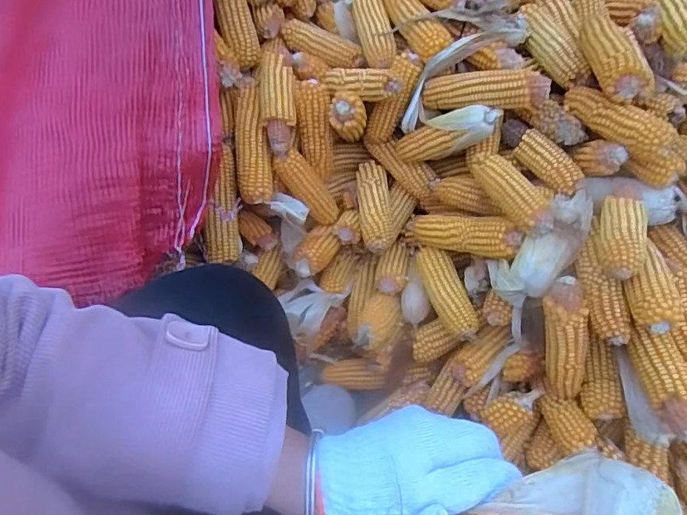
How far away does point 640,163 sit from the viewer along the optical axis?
0.565 meters

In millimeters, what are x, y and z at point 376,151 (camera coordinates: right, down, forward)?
(48, -150, 716)

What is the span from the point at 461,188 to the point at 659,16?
0.317 metres

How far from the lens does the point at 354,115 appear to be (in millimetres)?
618

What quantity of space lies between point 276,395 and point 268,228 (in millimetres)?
456

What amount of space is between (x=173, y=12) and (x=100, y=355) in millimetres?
433

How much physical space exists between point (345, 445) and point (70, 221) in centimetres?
37.7

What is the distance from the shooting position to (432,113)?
0.656 meters

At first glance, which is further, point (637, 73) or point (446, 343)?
point (446, 343)

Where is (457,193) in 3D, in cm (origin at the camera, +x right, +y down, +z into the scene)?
(14.9, -8.3, 65.1)

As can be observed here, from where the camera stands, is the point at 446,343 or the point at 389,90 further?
the point at 446,343

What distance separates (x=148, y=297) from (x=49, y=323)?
0.111m

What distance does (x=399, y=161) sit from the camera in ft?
2.270

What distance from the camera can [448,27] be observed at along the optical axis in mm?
643

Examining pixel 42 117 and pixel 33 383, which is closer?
pixel 33 383

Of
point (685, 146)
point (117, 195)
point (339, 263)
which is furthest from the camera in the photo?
point (339, 263)

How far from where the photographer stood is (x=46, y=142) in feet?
1.729

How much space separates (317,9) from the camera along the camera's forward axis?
718mm

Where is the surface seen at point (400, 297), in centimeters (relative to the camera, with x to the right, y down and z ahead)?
(8.2, 5.6, 71.5)

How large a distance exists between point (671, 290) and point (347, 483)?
0.403 m

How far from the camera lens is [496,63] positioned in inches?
24.62

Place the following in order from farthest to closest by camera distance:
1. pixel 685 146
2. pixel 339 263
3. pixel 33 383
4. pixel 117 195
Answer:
pixel 339 263, pixel 685 146, pixel 117 195, pixel 33 383

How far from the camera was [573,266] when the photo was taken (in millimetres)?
571
